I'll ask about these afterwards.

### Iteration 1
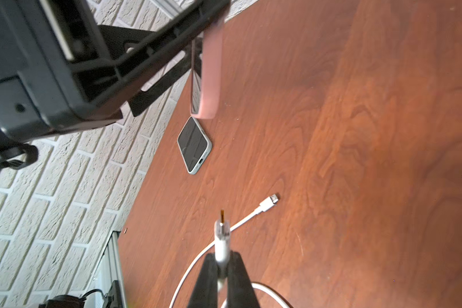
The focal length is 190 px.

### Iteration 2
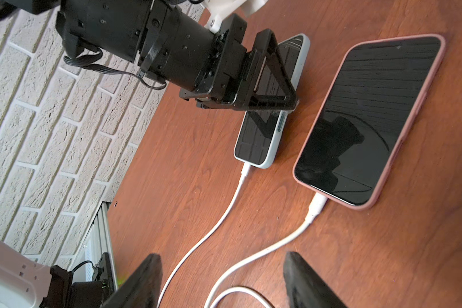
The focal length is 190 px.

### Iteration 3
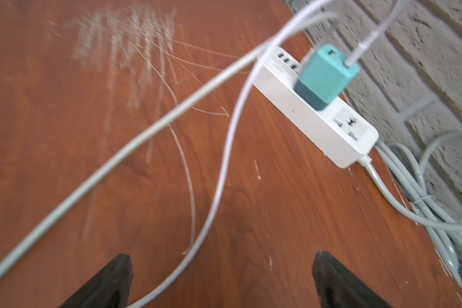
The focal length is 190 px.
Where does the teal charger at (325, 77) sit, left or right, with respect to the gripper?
right
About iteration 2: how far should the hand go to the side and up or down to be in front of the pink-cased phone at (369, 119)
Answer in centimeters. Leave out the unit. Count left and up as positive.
(-12.8, 3.7)
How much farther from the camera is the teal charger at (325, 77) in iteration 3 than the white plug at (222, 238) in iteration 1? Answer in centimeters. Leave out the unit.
11.1
